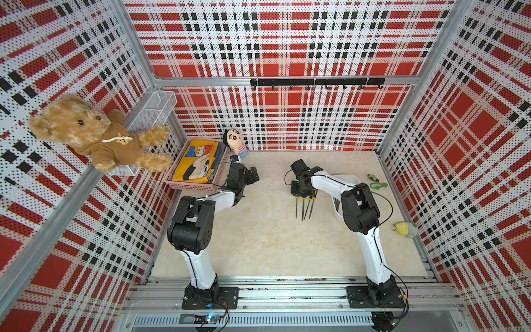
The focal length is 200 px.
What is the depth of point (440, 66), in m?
0.827
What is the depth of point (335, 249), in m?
0.874
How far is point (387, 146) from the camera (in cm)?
119.7
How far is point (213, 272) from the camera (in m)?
0.656
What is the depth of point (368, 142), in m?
1.236
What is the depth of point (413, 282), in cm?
81.4
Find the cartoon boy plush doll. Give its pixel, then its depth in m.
(233, 137), 1.106 m
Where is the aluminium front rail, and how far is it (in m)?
(295, 291), 0.775 m
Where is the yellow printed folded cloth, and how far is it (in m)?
(196, 164), 1.087 m
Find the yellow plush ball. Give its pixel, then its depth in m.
(402, 227), 0.877 m
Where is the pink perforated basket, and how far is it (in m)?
(197, 186), 1.021 m
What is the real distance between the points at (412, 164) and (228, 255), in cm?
96.9
